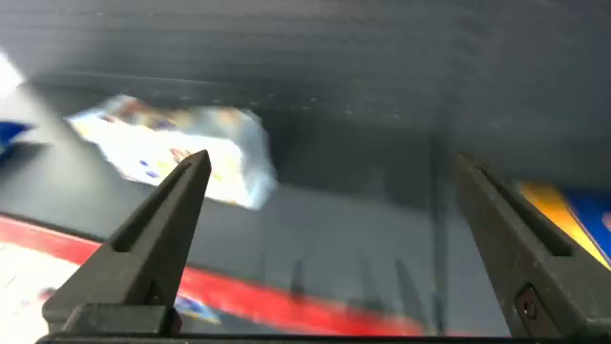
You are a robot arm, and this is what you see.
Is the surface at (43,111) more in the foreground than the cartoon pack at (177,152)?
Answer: No.
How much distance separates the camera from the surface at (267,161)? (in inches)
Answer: 15.6 in.
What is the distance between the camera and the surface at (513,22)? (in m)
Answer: 0.337 m.
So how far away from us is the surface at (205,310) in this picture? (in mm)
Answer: 332 mm.
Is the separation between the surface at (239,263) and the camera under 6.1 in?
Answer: No.
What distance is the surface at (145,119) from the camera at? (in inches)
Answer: 14.7 in.
